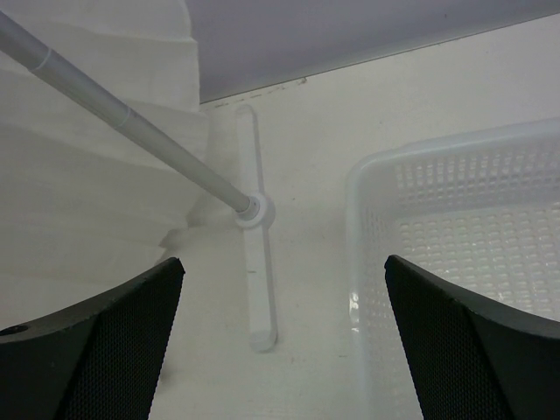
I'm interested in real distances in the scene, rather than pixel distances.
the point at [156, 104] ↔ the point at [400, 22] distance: 0.370 metres
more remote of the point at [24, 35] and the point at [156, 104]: the point at [156, 104]
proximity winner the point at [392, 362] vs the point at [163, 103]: the point at [392, 362]
